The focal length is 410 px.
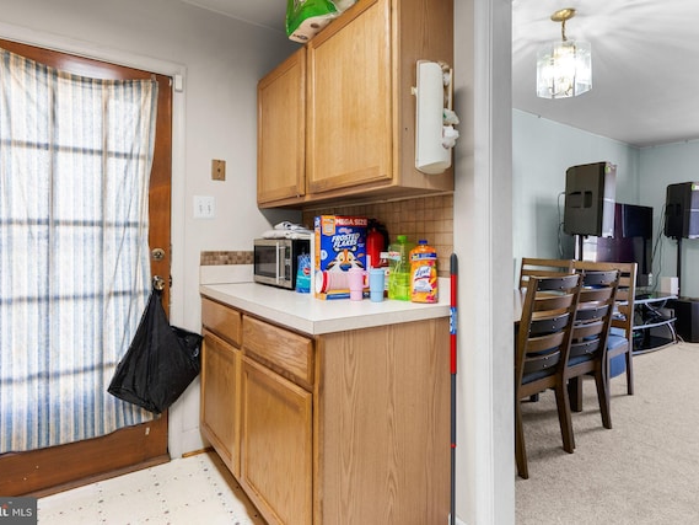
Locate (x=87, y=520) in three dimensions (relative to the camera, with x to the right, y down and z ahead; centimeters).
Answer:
(-107, 105, 166)

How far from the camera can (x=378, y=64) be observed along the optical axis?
1470 millimetres

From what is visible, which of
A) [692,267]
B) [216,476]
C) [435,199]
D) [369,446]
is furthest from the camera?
[692,267]

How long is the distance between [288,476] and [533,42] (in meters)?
3.02

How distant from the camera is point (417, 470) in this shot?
1.45 m

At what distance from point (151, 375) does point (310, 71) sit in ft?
5.33

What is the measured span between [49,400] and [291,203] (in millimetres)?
1428

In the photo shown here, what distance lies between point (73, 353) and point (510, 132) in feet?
6.87

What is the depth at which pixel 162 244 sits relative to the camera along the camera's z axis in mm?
2105

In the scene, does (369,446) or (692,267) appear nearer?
(369,446)

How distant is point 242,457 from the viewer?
1699 mm

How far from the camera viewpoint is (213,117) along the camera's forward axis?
2.25 m

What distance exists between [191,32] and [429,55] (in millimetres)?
1400

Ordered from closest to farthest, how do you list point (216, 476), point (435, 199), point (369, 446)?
point (369, 446)
point (435, 199)
point (216, 476)

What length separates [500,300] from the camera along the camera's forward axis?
148 cm

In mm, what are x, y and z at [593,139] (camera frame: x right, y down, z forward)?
(3061, -1540, 5166)

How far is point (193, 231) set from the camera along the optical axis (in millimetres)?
2194

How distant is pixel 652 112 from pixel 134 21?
4.83m

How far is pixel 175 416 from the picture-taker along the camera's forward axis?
7.04 feet

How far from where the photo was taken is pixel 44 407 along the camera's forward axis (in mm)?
1808

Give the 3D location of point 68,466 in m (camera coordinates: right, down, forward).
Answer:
(-1.30, 0.94, 1.88)

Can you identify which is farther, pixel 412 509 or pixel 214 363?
pixel 214 363

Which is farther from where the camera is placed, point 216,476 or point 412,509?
point 216,476
